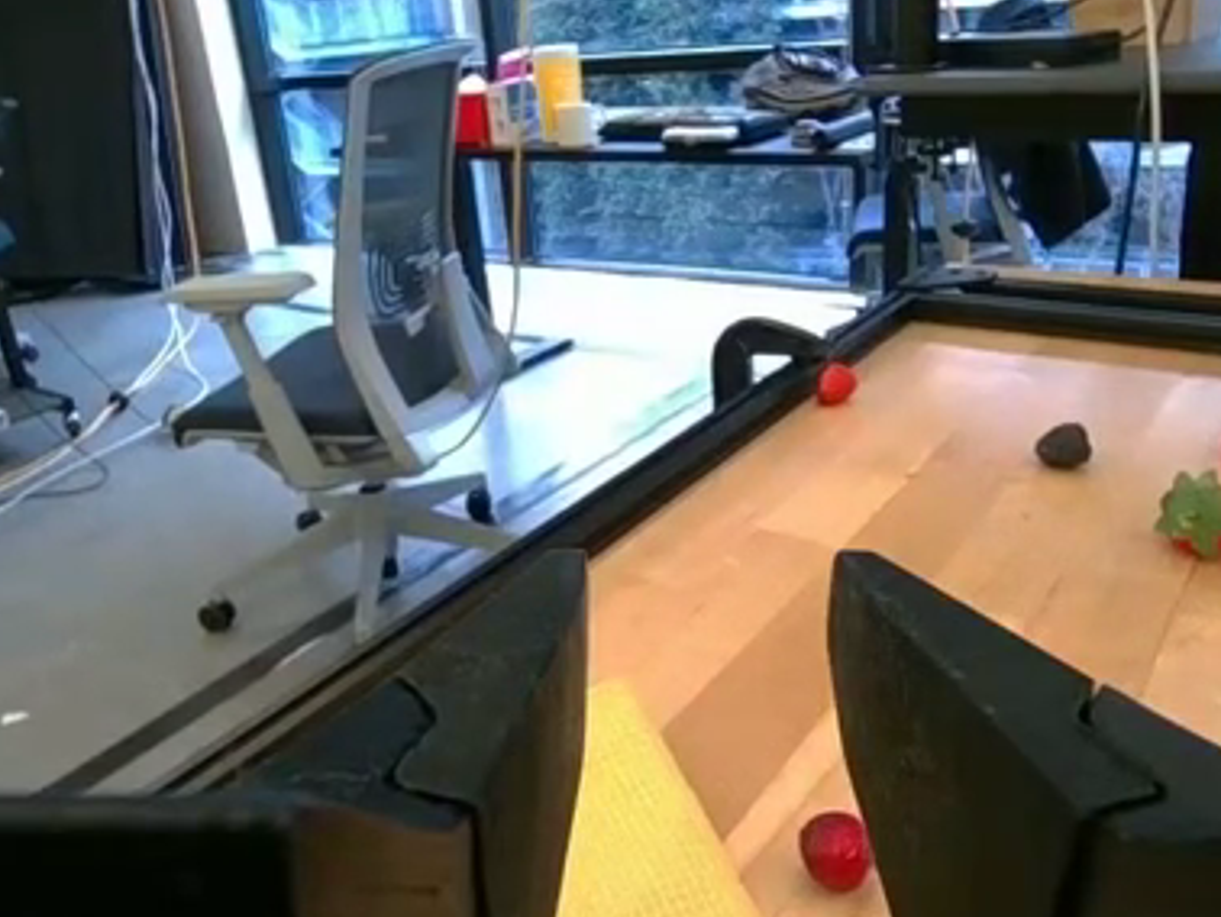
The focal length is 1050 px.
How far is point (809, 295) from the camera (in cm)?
373.4
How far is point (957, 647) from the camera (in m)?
0.08
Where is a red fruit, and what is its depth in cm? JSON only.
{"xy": [838, 854], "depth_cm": 31.0}
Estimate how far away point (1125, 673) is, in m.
0.40
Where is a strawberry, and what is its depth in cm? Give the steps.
Location: (1203, 505)
Opposite edges: (1200, 476), (1200, 556)
Size in pixels = 556 - 476 = 80 px
Physical size ≈ 3.6 cm
Depth = focal length * physical size / size in pixels = 1050 * 3.6 / 80 = 47.2 cm
